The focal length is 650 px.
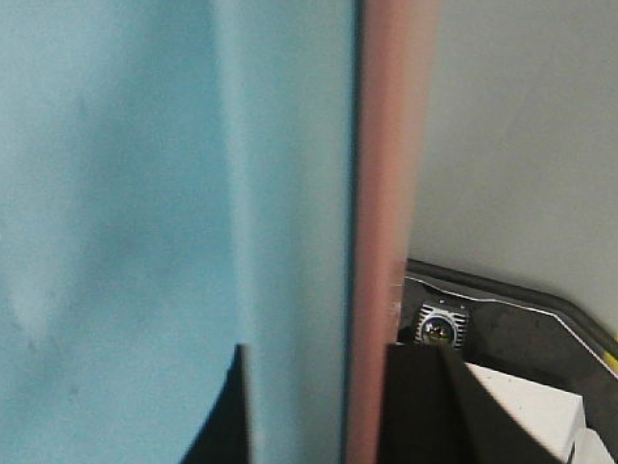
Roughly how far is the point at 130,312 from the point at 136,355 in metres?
0.014

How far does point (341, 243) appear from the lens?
9.0 cm

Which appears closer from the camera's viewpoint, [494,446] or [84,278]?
[494,446]

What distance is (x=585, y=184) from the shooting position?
0.991m

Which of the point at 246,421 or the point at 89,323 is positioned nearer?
the point at 246,421

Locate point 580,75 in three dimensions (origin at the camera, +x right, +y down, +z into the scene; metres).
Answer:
(0.430, -0.248, 1.000)

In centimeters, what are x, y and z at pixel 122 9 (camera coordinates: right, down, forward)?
(-4.3, -5.2, 15.3)

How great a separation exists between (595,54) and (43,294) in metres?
1.043

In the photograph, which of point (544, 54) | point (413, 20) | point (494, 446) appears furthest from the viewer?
point (544, 54)

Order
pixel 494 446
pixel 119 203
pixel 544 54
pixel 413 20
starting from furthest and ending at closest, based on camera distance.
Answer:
pixel 544 54, pixel 119 203, pixel 413 20, pixel 494 446

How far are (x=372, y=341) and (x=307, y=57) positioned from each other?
4.0 centimetres

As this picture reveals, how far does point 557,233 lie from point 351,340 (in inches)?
37.88

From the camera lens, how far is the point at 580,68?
3.285ft

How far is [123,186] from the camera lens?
6.71 inches

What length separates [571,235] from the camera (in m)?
0.974

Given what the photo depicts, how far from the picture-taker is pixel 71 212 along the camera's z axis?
0.180 metres

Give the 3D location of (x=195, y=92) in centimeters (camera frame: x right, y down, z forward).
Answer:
(-2.7, -3.3, 15.5)

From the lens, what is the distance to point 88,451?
0.687 ft

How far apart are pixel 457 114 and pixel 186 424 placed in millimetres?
909

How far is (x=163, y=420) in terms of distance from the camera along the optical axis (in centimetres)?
19.8

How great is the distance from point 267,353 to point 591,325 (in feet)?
3.086

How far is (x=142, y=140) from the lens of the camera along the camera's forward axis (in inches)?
6.42

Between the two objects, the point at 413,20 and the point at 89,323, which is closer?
the point at 413,20
